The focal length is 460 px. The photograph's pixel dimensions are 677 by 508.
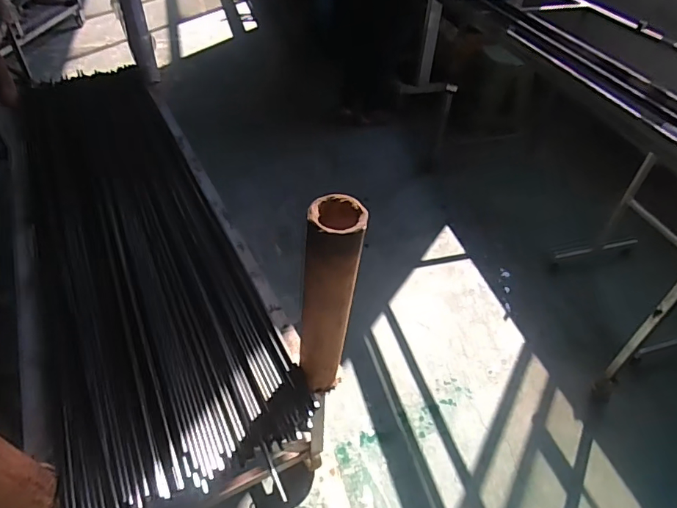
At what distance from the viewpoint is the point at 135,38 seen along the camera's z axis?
209.4cm

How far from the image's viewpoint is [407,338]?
6.123ft

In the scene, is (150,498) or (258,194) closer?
(150,498)

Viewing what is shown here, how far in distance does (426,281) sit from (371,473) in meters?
0.907

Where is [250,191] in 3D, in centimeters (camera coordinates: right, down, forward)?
(-51.2, -36.6, 269.1)

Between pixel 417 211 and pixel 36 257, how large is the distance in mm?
1745

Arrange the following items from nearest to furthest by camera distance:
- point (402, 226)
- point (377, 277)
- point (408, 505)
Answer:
1. point (408, 505)
2. point (377, 277)
3. point (402, 226)

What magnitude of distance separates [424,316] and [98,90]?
177.9 cm

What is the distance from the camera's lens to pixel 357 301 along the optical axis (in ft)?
6.378

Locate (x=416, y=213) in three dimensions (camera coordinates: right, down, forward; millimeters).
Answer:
(419, -218, 2470)

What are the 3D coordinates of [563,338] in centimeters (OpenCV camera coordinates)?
(87.9, 32.8, 180.1)

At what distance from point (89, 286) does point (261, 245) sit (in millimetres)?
1075

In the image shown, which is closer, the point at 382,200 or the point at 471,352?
the point at 471,352

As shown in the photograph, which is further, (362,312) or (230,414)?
(362,312)

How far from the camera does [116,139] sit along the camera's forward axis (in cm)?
174.3

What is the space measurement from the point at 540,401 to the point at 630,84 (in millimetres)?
1200

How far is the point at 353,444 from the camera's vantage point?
155.1cm

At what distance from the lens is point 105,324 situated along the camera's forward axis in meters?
1.147

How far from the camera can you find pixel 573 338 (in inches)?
70.33

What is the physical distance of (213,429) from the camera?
940 mm

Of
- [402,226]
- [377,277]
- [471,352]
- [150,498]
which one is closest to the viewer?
[150,498]

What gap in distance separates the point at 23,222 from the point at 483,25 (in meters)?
1.990

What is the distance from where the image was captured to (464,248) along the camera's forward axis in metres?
2.346
